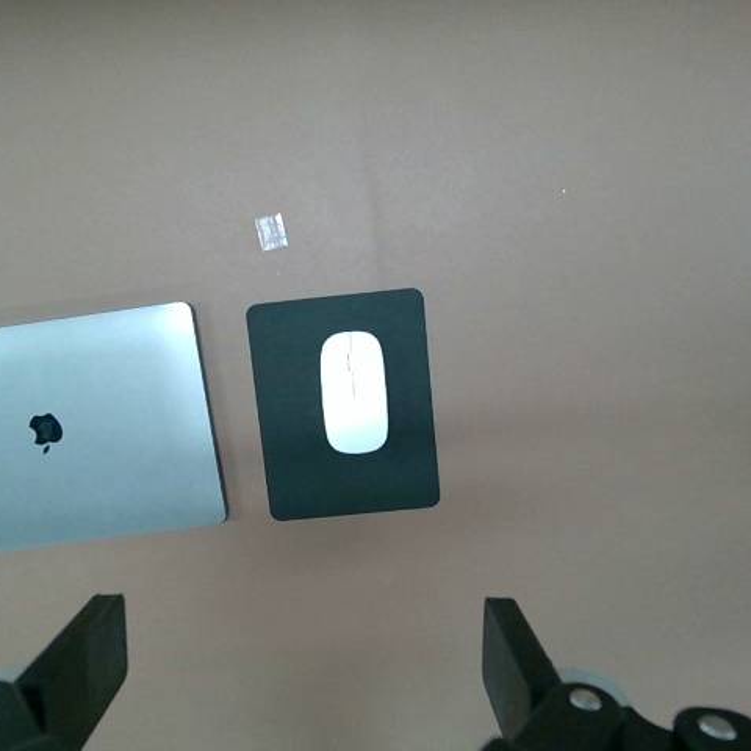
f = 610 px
Tapping the white mouse on its right side as the camera sees it: will that move the white mouse away from the laptop?
a: no
b: yes
Answer:
a
Which would use up more space in a suitcase: the laptop or the white mouse?
a: the white mouse
b: the laptop
Answer:
b
Hit the laptop from its right side, as seen in the image: would it move toward the picture's middle?
a: no
b: yes
Answer:
a
Scanned at equal distance, which of the white mouse or the laptop would fill fewer pixels of a time-of-flight sensor's image?
a: the laptop
b: the white mouse
Answer:
b
